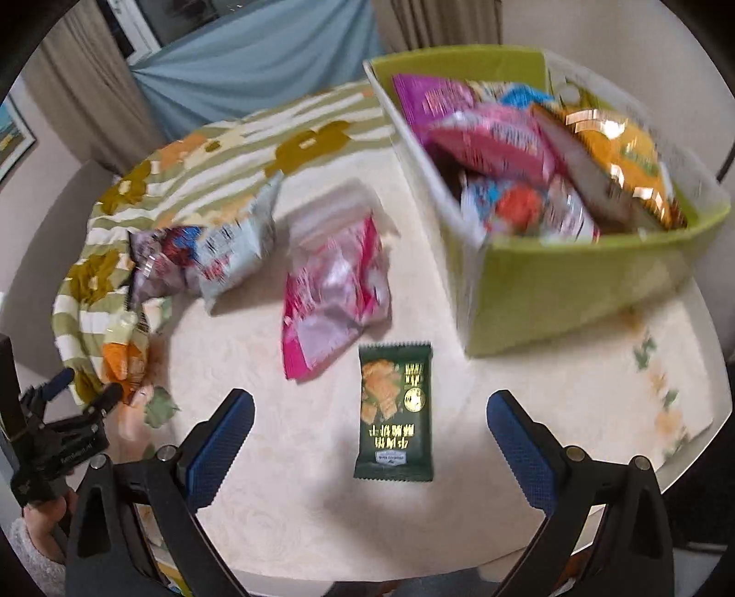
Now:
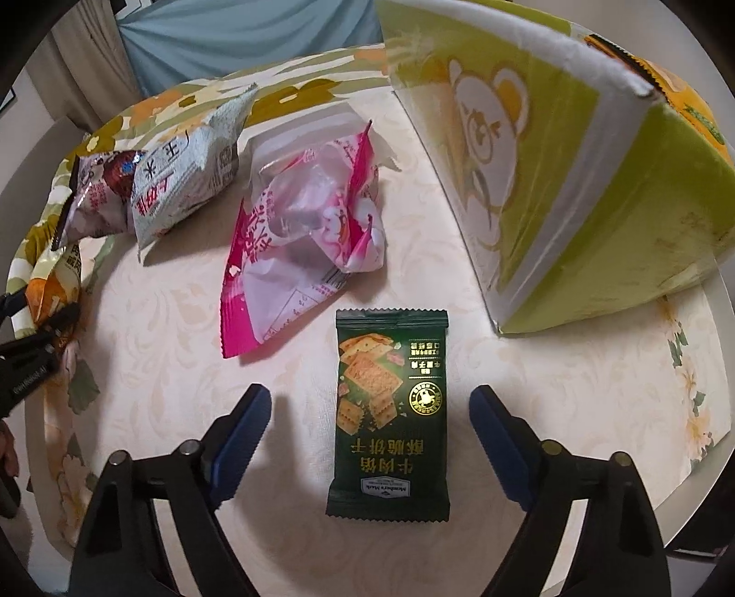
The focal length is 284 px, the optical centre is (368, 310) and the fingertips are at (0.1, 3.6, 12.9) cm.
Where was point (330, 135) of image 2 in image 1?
[345, 221]
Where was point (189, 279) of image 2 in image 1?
[251, 326]
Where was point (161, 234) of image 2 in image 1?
[223, 293]
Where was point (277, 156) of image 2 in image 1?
[309, 235]
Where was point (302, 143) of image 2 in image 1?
[325, 227]
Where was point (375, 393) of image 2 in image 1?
[383, 397]
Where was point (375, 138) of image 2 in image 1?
[379, 217]
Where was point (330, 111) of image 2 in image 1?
[344, 191]
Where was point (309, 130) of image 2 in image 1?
[329, 213]
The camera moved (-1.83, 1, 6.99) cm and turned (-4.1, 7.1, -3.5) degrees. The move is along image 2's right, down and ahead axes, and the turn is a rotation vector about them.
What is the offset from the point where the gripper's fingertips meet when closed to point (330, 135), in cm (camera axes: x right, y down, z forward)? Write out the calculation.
Same point in image 1: (345, 221)
Lens distortion: too large to triangulate
Depth ≈ 14.8 cm
Right of the camera ≈ -2.4 cm
Down from the camera ≈ -10.7 cm
From the fingertips = (right, down, depth) − fingertips = (-2.4, -10.7, 14.8) − (0.1, 3.6, 12.9) = (-2.5, -14.3, 1.9) cm
If I closed now, would that point be between the fingertips? no
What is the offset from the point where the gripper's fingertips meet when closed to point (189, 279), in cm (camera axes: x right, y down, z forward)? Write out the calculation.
Same point in image 1: (251, 326)
Lens distortion: too large to triangulate
Depth ≈ 14.7 cm
Right of the camera ≈ -11.0 cm
Down from the camera ≈ -1.8 cm
From the fingertips = (right, down, depth) − fingertips = (-11.0, -1.8, 14.7) − (0.1, 3.6, 12.9) = (-11.1, -5.4, 1.8) cm
If I closed now, would that point be between the fingertips? no
